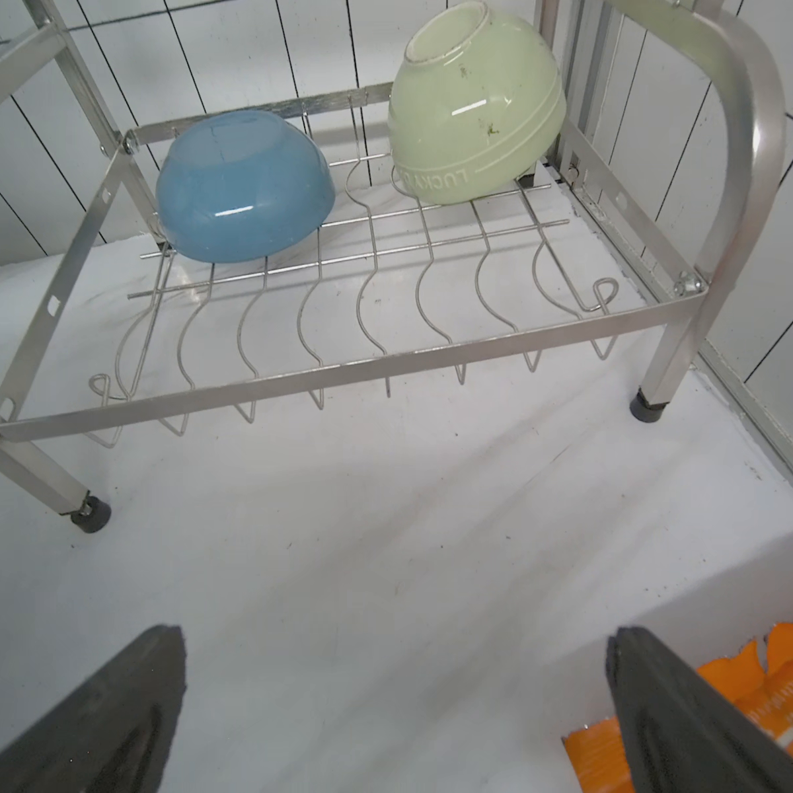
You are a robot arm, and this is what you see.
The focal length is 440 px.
Identify whether the green bowl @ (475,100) is left or right of the gripper in the image.
(a) right
(b) left
a

Am I supposed to move up or down in my camera frame to point at the green bowl?
(a) down
(b) up
b

How far is the green bowl in front of your fingers, counting only the direction they point?
(a) 0.228 meters
(b) 0.160 meters
a

